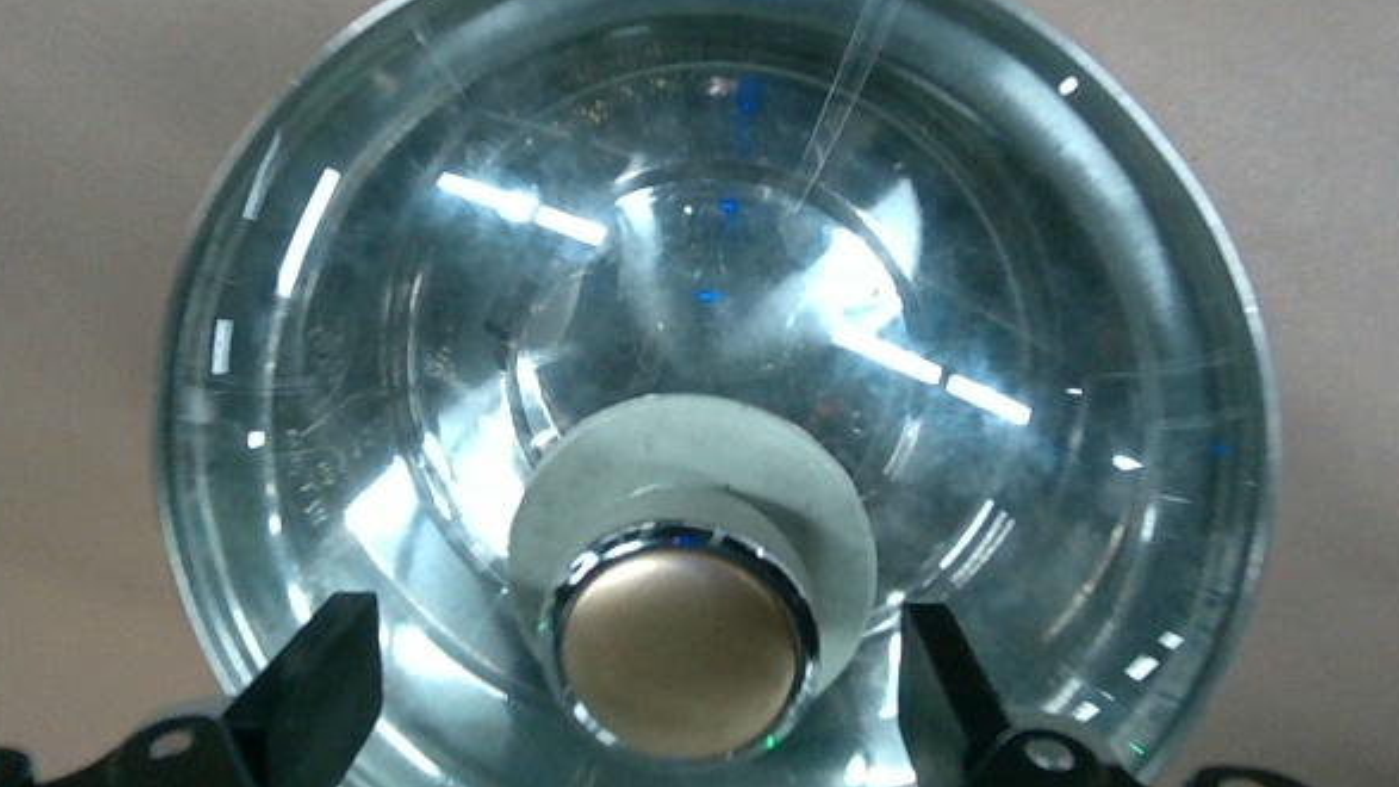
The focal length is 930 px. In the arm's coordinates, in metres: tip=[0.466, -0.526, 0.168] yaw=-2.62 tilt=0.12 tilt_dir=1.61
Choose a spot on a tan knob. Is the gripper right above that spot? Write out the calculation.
Tan knob: at (675, 637)
Going straight down, the gripper lands at: (640, 653)
Gap right in the image ≈ 0.008 m
Gap up in the image ≈ 0.016 m
Image right, in the arm's axes = (cos(yaw), sin(yaw)) = (cos(-2.62), sin(-2.62)) = (-0.867, -0.498)
Image up, in the arm's axes = (-sin(yaw), cos(yaw)) = (0.498, -0.867)
Move = gap right × image right + gap up × image up = 0.008 × (-0.867, -0.498) + 0.016 × (0.498, -0.867) = (0.001, -0.018) m
Goal = tip + move = (0.466, -0.526) + (0.001, -0.018) = (0.467, -0.544) m
Distance to move = √(0.001² + (-0.018)²) = 0.018 m
Lined up (within 0.02 m)? 0.018 < 0.02, so yes
